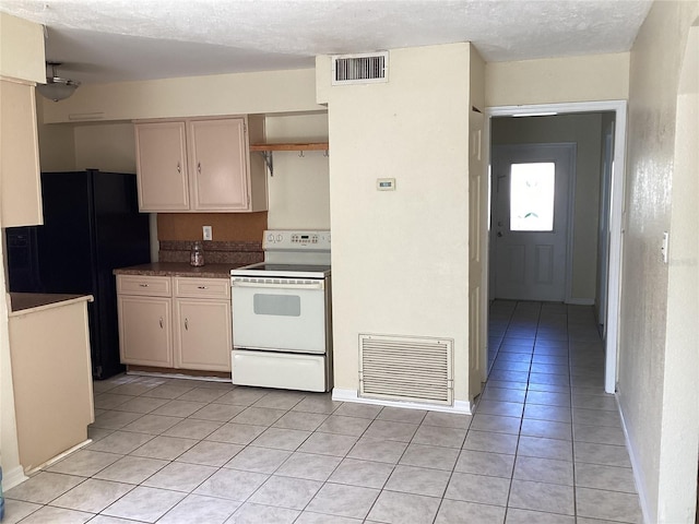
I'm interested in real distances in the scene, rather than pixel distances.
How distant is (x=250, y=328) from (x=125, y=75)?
2095 mm

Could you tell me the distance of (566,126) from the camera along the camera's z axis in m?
7.33

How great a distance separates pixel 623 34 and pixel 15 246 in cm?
441

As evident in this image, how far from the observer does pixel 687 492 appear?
2277mm

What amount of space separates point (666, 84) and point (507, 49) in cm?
158

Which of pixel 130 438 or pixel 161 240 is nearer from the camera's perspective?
pixel 130 438

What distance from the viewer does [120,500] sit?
291 cm

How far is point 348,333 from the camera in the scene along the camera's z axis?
422 cm

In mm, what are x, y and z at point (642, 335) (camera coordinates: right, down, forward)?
(1393, 350, 2979)

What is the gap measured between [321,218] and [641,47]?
2.50 metres

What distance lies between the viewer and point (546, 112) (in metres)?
4.25

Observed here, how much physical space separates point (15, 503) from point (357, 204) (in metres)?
2.49

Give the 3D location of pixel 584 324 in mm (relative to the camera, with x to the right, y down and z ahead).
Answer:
(2416, 645, 6438)

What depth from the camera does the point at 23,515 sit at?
2.79 meters

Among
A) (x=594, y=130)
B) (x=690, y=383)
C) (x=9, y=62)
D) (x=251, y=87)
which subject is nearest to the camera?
(x=690, y=383)

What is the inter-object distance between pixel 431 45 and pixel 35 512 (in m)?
3.23

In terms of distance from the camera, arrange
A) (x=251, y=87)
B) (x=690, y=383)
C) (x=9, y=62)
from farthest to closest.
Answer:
(x=251, y=87) → (x=9, y=62) → (x=690, y=383)

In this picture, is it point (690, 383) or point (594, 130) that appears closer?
point (690, 383)

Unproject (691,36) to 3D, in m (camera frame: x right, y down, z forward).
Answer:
(1.10, -0.73, 2.02)

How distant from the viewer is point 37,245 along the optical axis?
469 cm

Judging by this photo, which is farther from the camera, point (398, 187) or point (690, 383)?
point (398, 187)

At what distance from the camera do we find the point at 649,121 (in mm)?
2971

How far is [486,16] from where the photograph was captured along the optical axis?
3127 millimetres
